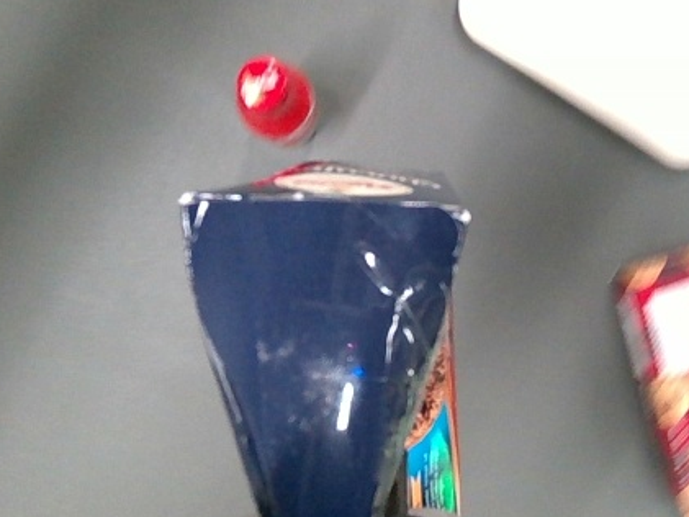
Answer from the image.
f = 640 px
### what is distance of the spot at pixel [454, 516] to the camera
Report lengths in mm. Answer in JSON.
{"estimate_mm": 129}

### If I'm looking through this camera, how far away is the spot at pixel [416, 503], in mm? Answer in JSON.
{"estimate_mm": 163}

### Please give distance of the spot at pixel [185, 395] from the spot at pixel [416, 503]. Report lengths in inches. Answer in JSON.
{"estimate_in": 15.9}

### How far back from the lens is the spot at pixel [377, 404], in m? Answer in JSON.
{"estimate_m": 0.093}

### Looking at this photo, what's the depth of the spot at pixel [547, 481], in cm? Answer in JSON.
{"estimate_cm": 52.8}

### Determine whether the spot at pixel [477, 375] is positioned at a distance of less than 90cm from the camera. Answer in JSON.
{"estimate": true}

